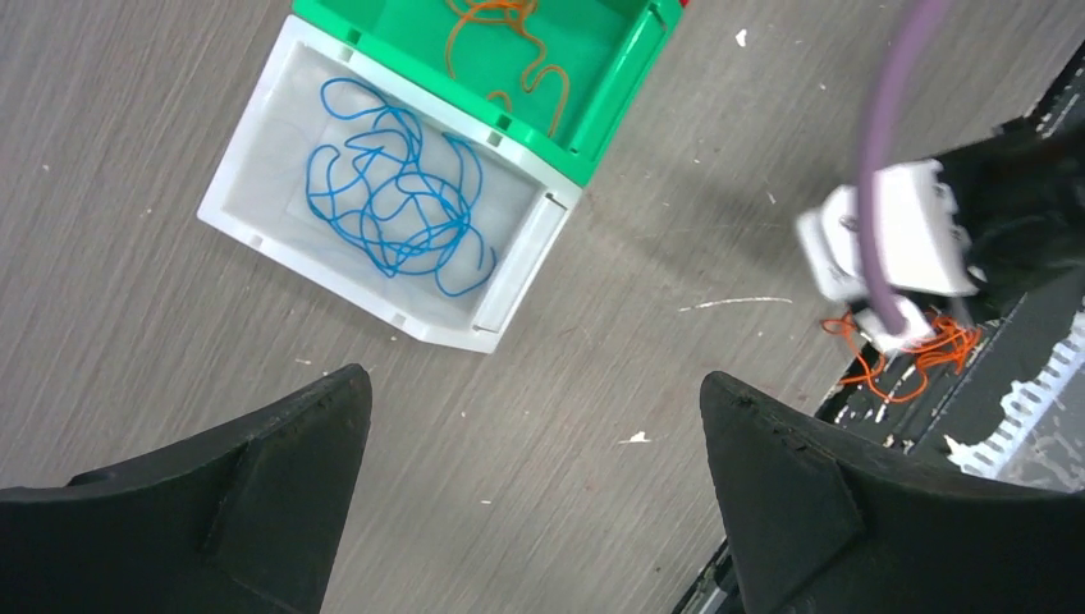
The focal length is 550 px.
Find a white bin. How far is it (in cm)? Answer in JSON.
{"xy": [253, 205], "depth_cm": 32.7}
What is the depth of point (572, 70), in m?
0.358
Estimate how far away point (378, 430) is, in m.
0.399
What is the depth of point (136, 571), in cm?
6.4
